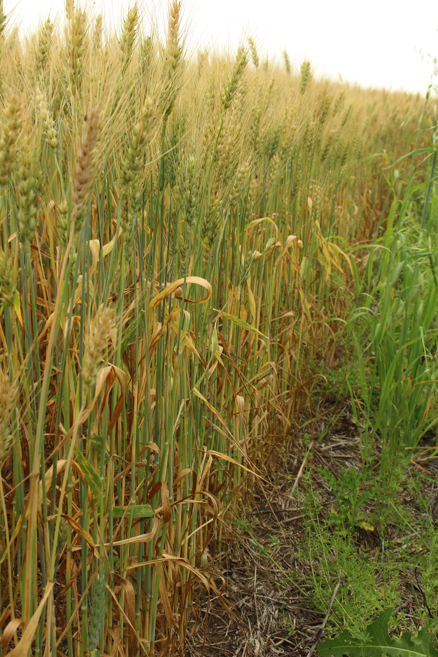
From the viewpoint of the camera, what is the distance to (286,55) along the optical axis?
3012mm

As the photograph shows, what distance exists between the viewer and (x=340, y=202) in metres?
3.19

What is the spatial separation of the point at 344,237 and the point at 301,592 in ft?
7.62

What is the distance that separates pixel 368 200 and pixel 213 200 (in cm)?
337

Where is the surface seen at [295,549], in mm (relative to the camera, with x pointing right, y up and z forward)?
(248, -712, 1535)

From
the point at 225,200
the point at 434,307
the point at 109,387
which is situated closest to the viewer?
the point at 109,387

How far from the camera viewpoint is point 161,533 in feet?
3.15

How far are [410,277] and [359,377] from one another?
1.66 ft

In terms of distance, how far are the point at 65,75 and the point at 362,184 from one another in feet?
11.4

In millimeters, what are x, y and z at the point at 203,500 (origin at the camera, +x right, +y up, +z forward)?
(-38, -415, 1148)

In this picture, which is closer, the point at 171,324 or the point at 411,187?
the point at 171,324

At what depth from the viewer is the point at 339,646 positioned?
105cm

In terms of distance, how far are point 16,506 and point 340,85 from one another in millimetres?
6566

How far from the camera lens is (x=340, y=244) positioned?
2.99m

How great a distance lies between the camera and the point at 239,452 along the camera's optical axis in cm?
147

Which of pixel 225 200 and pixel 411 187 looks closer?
pixel 225 200

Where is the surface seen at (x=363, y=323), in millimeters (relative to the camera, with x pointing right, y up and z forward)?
(656, 24, 2160)

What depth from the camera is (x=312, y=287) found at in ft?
7.74

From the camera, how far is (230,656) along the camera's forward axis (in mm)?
1182

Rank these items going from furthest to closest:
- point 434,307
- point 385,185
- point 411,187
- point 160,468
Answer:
point 385,185 → point 411,187 → point 434,307 → point 160,468

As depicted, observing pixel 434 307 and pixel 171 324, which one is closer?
pixel 171 324

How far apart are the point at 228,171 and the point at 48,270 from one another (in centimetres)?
49

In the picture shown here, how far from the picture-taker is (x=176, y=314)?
0.96m
